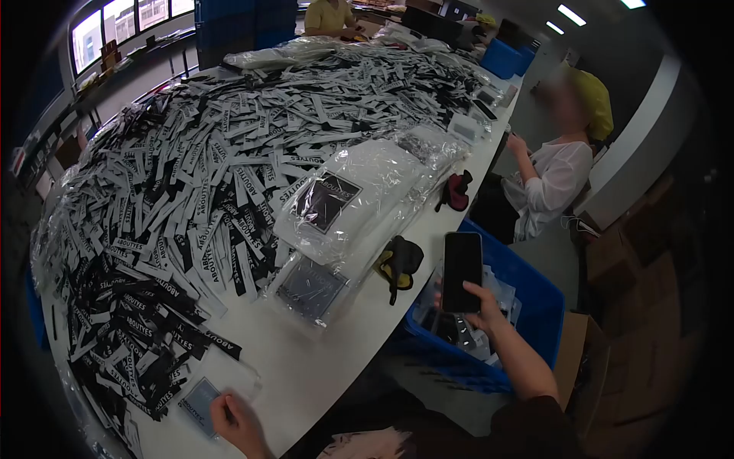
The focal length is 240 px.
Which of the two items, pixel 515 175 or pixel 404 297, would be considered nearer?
pixel 404 297

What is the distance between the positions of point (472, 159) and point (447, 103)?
1.256ft

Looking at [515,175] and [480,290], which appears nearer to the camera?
[480,290]

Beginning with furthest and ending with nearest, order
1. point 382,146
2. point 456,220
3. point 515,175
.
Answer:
point 515,175
point 456,220
point 382,146

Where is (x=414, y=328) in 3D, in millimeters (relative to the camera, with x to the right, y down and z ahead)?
(127, 246, 532)

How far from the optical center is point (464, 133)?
0.772 metres

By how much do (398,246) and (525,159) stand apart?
645 millimetres

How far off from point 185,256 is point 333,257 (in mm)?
335

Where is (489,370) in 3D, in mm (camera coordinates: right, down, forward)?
(382, 427, 537)

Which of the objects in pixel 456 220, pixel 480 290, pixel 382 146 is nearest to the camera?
pixel 480 290

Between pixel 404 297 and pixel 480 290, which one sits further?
pixel 404 297

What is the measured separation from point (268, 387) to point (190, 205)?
41.7 centimetres

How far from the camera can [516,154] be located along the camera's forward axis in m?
0.713

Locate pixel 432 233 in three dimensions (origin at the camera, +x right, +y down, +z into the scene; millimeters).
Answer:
(162, 10, 530)

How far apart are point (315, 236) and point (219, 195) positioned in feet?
0.931

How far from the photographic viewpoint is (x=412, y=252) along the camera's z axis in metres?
0.479

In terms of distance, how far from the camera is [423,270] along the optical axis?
48.2cm

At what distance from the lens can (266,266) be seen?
1.337ft

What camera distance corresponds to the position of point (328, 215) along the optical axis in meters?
0.366

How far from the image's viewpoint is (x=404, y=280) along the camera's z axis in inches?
17.85

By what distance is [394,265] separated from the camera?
427 mm

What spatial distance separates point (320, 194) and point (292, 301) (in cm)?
18.7

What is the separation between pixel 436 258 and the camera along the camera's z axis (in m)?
0.512
